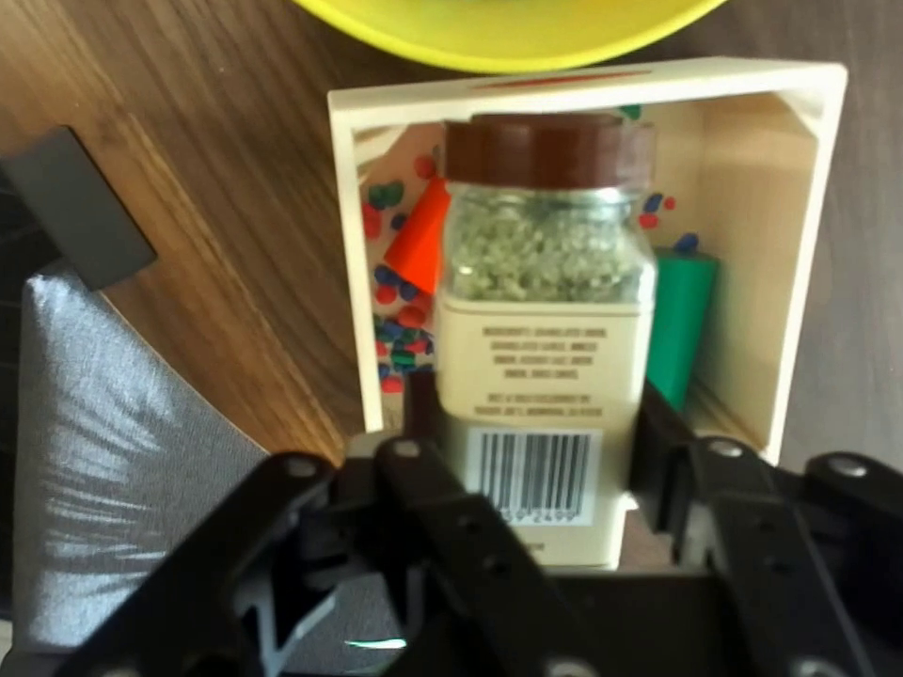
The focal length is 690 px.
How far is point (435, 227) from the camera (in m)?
0.201
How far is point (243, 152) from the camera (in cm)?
22.8
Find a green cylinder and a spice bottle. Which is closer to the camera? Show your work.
Green cylinder: pixel (686, 269), depth ≈ 22.6 cm
Spice bottle: pixel (544, 311), depth ≈ 13.6 cm
Depths: 13.6 < 22.6
Answer: spice bottle
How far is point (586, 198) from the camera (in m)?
0.131
